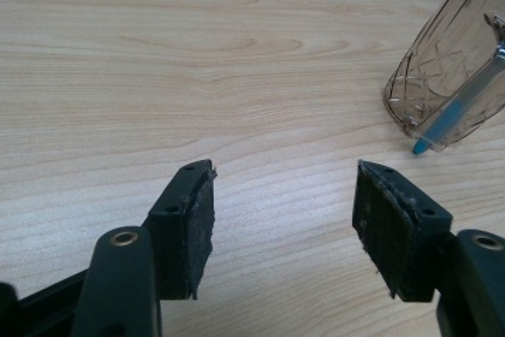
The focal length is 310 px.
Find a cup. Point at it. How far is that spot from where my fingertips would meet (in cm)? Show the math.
Where the fingertips would meet: pixel (280, 187), depth ~ 11.4 cm
Cup: pixel (466, 71), depth ~ 17.2 cm
Ahead = object depth - fingertip depth = 17.2 - 11.4 = 5.8 cm
Right of the fingertips ~ 11.0 cm
Down from the fingertips ~ -6.2 cm
Straight-line distance = sqrt(ahead**2 + right**2 + down**2) = sqrt(5.8**2 + 11.0**2 + (-6.2)**2) = 13.9 cm
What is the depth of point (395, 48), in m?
0.293
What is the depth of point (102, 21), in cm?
21.4
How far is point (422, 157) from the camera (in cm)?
21.2
